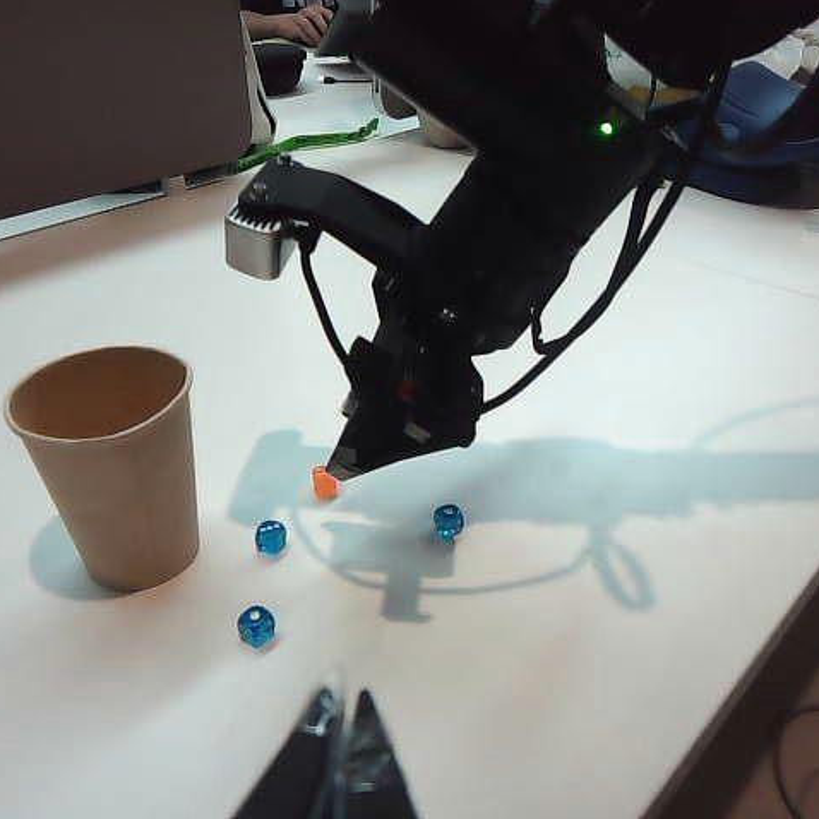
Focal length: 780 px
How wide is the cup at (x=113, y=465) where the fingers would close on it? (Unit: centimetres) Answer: 6.4 centimeters
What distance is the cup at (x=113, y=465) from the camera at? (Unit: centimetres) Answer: 30.6 centimeters
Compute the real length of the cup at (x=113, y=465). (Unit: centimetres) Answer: 10.9 centimeters
